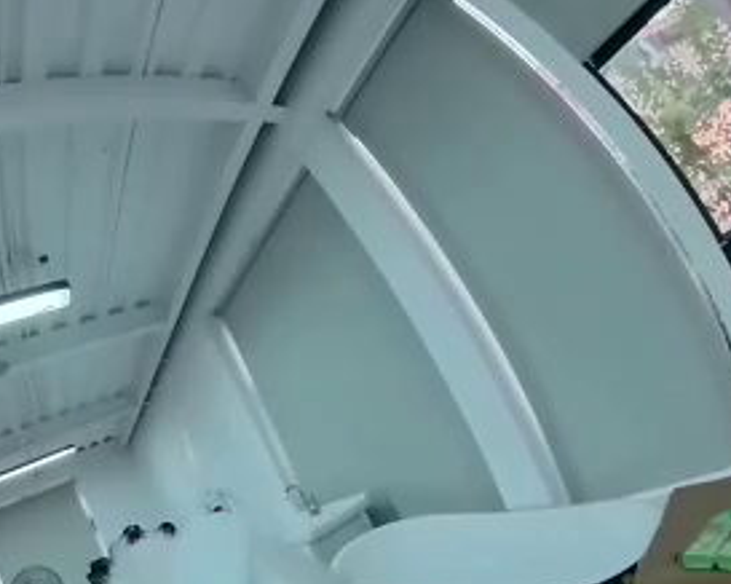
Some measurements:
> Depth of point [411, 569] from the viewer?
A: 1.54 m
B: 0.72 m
A
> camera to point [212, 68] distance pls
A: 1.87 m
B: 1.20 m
A
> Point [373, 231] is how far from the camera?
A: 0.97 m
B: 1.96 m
B
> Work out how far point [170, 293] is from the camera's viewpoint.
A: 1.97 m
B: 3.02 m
B
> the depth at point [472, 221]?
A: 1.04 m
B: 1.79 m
B
